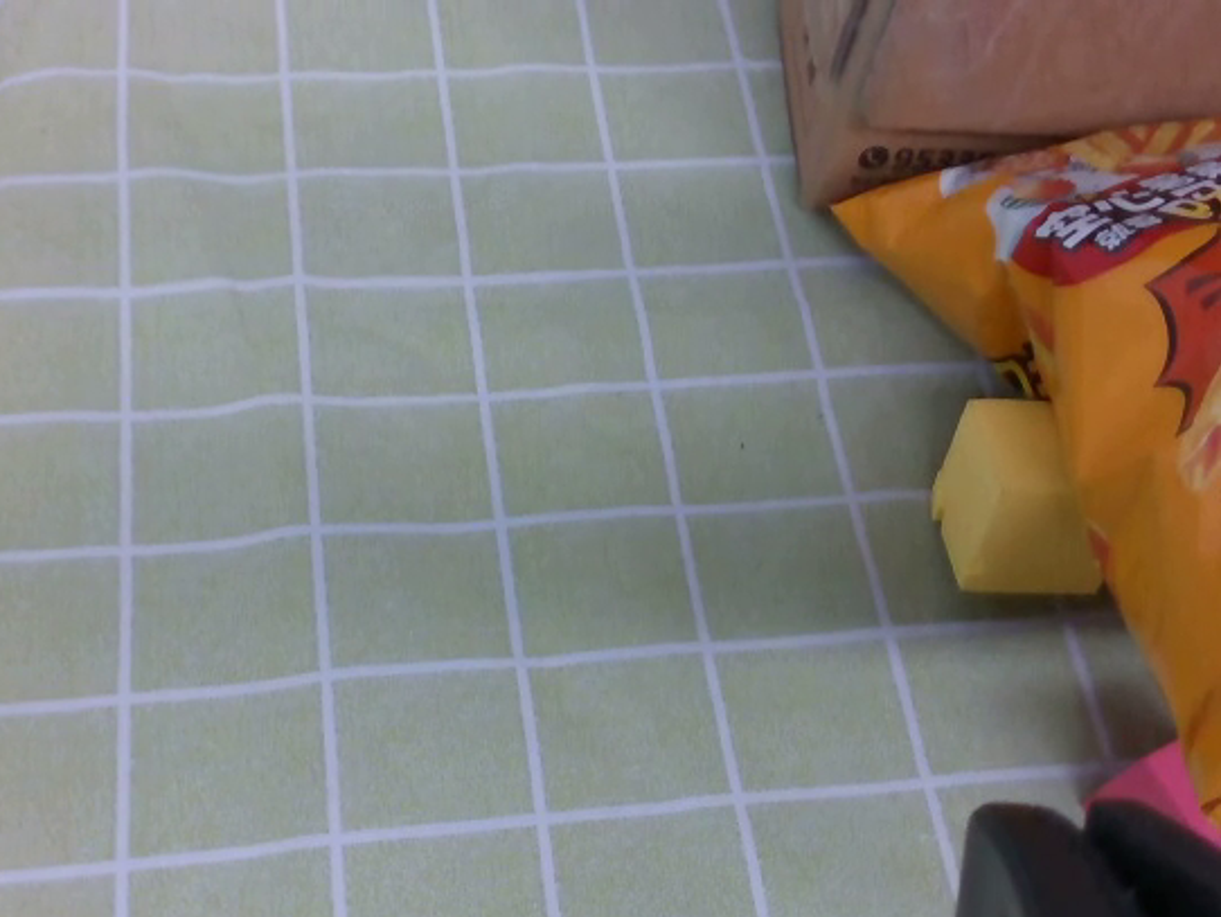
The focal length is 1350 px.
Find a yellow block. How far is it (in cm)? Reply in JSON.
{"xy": [1017, 499], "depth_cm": 33.7}
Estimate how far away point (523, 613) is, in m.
0.352
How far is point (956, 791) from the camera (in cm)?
34.0
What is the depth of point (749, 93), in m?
0.447
